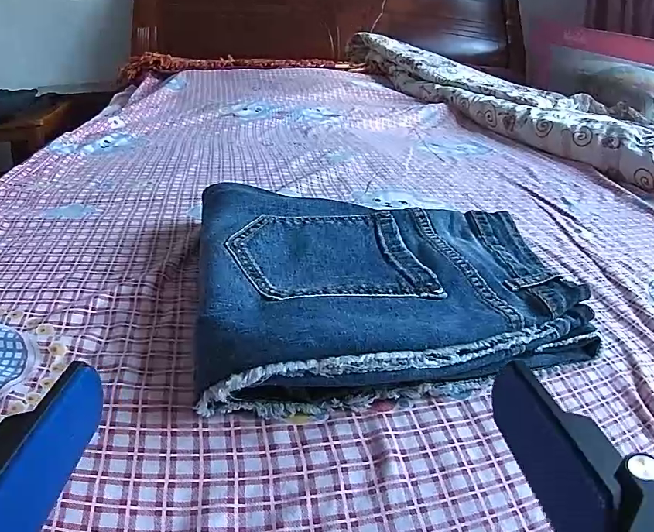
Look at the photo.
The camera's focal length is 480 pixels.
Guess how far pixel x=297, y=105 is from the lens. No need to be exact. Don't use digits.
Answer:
one thousand sixty-seven millimetres
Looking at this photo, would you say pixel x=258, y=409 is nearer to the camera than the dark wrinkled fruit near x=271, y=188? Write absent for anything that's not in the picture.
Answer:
absent
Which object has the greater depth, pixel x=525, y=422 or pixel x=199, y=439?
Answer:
pixel x=199, y=439
